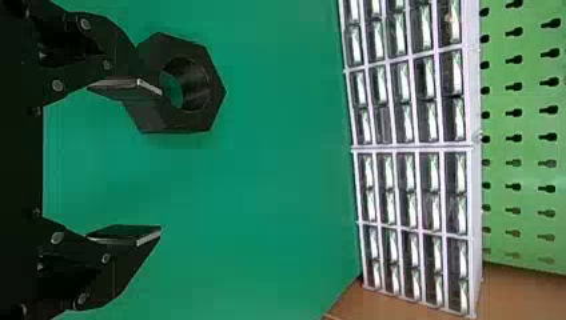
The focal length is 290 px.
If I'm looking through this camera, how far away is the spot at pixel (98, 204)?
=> Approximately 25.2 cm.
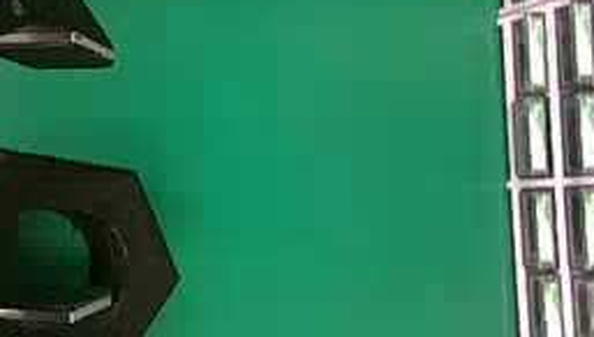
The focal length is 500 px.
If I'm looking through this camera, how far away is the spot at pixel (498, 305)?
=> Approximately 45.1 cm.
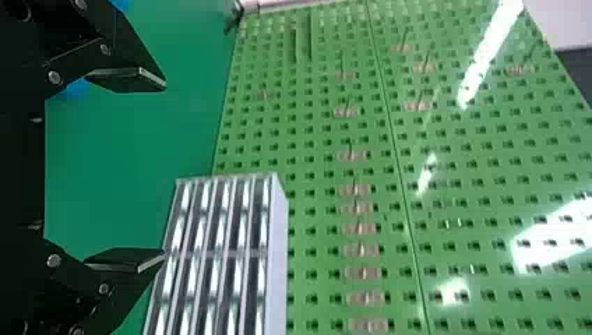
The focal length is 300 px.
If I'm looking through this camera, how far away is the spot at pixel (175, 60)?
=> Approximately 68.9 cm.
